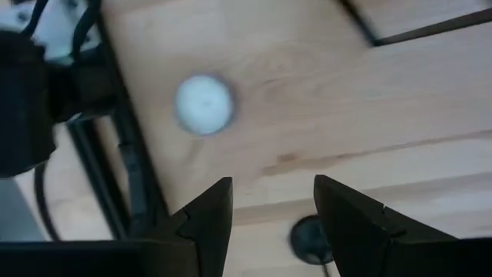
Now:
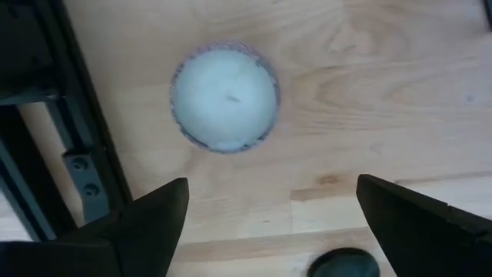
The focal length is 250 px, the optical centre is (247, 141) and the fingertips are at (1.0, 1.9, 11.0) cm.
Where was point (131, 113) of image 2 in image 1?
[154, 121]
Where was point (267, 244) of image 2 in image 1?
[251, 213]
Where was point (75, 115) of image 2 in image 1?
[124, 123]
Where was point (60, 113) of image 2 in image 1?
[117, 122]
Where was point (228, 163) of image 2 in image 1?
[217, 148]
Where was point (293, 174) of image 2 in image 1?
[261, 154]
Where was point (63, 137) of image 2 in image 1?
[118, 136]
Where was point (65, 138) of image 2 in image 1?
[119, 137]
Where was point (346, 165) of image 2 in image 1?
[296, 145]
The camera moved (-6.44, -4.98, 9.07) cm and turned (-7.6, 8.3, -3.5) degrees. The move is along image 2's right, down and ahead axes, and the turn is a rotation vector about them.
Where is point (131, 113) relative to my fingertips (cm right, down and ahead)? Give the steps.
Same point in image 1: (154, 121)
Lens distortion: small
Without the rotation = (154, 121) rotated by (7.6, -8.3, 3.5) degrees = (110, 77)
Shift in y = 77 - 113 = -36 px
Pixels from centre = 77 - 141 = -64 px
Depth = (focal length * move down - pixels from centre * move ahead) / shift = (250 * (-4.98) - (-64) * 9.07) / (-36) = (-1245 - (-580.48)) / (-36) = -664.52 / (-36) = 18.5 cm
Right of the camera = (x - centre x) * depth / focal length = (131 - 247) * 18.5 / 250 = -8.6 cm
Down from the camera = (y - centre y) * depth / focal length = (113 - 141) * 18.5 / 250 = -2.1 cm
From the fingertips = (right, down, depth) - fingertips = (-8.6, -2.1, 18.5) - (1.0, 1.9, 11.0) = (-9.6, -4.0, 7.5) cm
If I closed now, would that point be between the fingertips? no
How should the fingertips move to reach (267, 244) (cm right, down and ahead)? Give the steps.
Same point in image 1: (251, 213)
Lens distortion: small
Without the rotation = (251, 213) rotated by (7.6, -8.3, 3.5) degrees = (212, 178)
Shift in y = 178 - 244 = -66 px
Pixels from centre = 178 - 141 = 37 px
Depth = (focal length * move down - pixels from centre * move ahead) / shift = (250 * (-4.98) - 37 * 9.07) / (-66) = (-1245 - 335.59) / (-66) = -1580.59 / (-66) = 23.9 cm
Right of the camera = (x - centre x) * depth / focal length = (267 - 247) * 23.9 / 250 = 1.9 cm
Down from the camera = (y - centre y) * depth / focal length = (244 - 141) * 23.9 / 250 = 9.8 cm
From the fingertips = (right, down, depth) - fingertips = (1.9, 9.8, 23.9) - (1.0, 1.9, 11.0) = (0.9, 7.9, 12.9) cm
If I closed now, would that point be between the fingertips? no
